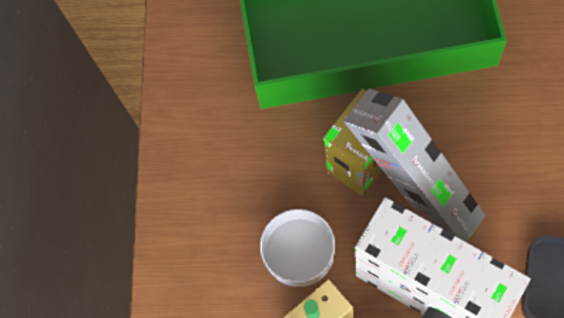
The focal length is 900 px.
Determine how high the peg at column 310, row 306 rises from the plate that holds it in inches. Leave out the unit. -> 1.6
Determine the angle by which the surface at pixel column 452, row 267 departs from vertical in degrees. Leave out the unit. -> 90
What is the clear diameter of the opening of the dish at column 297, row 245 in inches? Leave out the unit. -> 3.0
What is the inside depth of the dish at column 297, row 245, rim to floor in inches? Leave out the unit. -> 1.1
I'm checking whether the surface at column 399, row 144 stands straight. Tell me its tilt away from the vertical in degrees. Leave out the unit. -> 36
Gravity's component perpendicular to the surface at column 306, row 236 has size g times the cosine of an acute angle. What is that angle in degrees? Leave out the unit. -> 0
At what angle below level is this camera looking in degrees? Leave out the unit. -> 71
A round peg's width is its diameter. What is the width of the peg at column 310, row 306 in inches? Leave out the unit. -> 0.6
